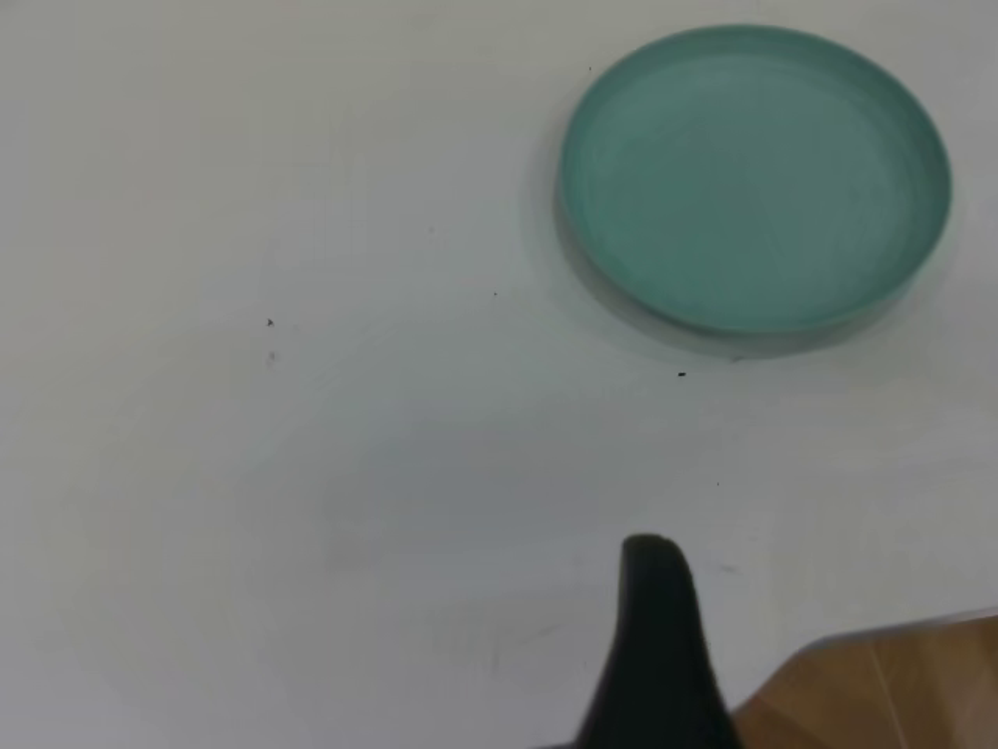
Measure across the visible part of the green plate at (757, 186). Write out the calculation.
Actual span: about 20.3 cm
Opposite edges: (560, 179), (950, 179)
Span in pixels = 950 - 560 = 390 px
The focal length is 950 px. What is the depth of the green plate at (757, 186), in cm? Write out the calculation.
Depth = focal length * actual span / span in pixels = 950 * 20.3 / 390 = 49.4 cm
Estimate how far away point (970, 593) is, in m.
0.41
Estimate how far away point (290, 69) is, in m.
0.58
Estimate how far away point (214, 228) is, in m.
0.53
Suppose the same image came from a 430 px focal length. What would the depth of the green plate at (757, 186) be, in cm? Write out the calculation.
Depth = focal length * actual span / span in pixels = 430 * 20.3 / 390 = 22.4 cm
